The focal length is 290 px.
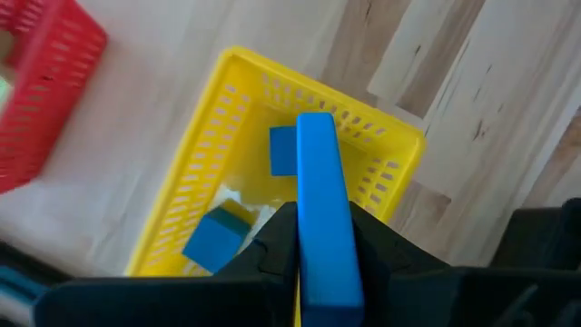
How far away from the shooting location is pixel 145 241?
158mm

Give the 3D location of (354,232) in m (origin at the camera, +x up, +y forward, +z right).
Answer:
(-0.018, 0.081, 0.017)

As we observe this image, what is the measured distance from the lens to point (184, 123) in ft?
0.694

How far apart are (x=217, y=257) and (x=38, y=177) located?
15.8 centimetres

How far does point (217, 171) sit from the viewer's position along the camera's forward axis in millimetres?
202

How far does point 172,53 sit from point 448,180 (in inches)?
8.45

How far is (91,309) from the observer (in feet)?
0.117

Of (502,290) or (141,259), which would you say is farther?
(141,259)

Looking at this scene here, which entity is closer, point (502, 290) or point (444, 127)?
point (502, 290)

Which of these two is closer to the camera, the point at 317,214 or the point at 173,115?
the point at 317,214

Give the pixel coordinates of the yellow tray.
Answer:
(216, 173)

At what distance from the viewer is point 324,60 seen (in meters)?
0.203

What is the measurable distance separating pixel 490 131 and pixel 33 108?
0.298 metres

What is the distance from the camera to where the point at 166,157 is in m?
0.214

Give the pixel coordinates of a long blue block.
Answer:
(324, 218)

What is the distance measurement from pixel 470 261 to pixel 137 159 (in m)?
0.251

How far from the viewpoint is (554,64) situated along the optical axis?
0.641ft

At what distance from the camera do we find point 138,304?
3.6 cm

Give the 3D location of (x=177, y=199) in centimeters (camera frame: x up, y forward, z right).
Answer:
(-1.9, 16.6, -6.5)
